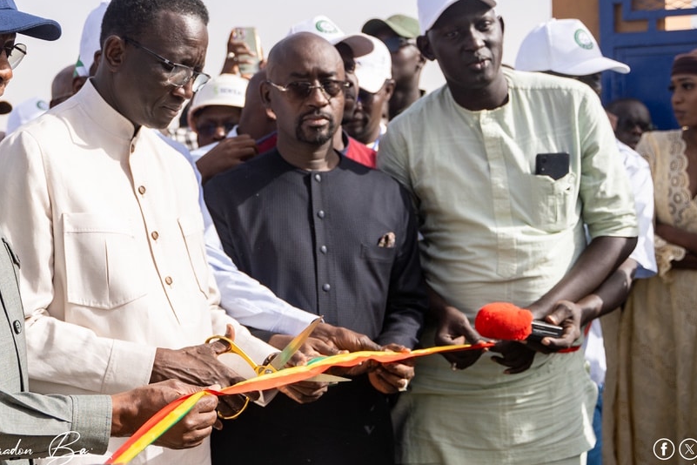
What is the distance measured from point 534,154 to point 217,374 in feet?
6.07

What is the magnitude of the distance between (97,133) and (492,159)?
175 cm

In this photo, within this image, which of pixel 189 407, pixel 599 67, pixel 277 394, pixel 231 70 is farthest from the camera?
pixel 231 70

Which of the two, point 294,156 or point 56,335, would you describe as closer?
point 56,335

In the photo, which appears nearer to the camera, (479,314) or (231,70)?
(479,314)

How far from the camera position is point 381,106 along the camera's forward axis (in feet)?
18.3

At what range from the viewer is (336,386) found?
12.7 feet

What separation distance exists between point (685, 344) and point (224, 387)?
3.75m

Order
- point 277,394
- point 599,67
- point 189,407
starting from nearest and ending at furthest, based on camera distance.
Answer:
point 189,407 < point 277,394 < point 599,67

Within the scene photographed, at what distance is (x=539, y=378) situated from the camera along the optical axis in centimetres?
419

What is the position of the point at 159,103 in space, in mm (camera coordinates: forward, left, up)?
(3275, 630, 431)

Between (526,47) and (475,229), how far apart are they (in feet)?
8.24

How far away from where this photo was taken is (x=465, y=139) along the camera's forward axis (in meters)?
4.28

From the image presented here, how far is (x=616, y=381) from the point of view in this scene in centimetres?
619

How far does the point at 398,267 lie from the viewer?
13.3 feet

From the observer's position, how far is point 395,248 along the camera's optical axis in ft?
13.3

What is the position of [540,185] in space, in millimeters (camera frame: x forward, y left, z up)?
(4174, -820, 202)

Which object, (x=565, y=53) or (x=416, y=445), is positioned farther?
(x=565, y=53)

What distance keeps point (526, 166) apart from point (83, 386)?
2.12 m

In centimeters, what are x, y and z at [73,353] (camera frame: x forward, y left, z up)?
(292, 81, -36)

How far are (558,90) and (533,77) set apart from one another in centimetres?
13

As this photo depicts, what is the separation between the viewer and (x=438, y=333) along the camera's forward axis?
13.0 ft

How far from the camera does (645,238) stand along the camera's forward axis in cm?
505
